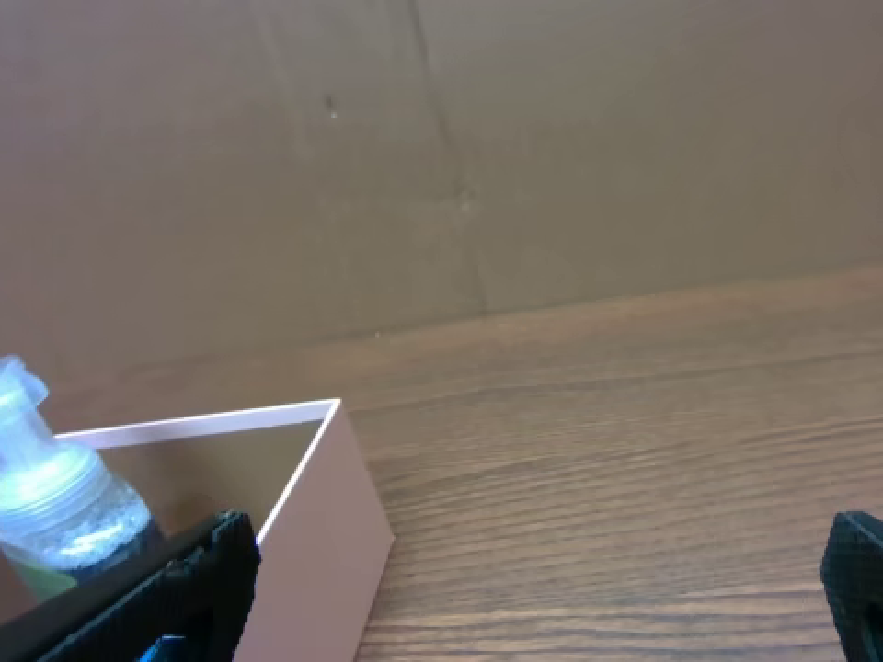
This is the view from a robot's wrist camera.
If I wanted my jaws lined up with the box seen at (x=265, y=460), how far would I slide sideways (metres)?

0.15 m to the left

What's the forward offset of the box from the fingertips along the tool axis (metres)?

about 0.21 m

